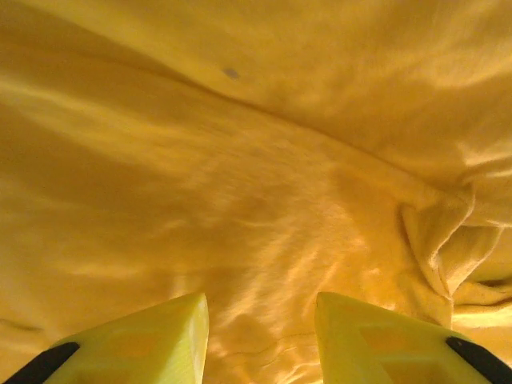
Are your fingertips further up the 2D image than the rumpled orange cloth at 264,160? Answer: no
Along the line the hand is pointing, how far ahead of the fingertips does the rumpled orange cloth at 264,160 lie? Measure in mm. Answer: 33 millimeters
